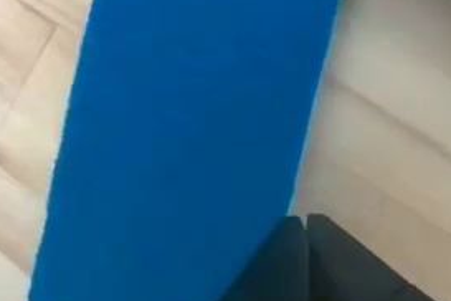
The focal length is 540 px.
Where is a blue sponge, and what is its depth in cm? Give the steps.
Location: (212, 19)
Edge pixels: (68, 117), (296, 173)
Size in pixels = √((296 - 68)² + (173 - 117)²) = 235 px
True size ≈ 6.3 cm
Distance = focal length × true size / size in pixels = 540 × 6.3 / 235 = 14.5 cm
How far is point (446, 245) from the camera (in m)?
0.13
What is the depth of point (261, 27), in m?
0.13
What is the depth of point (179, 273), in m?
0.14
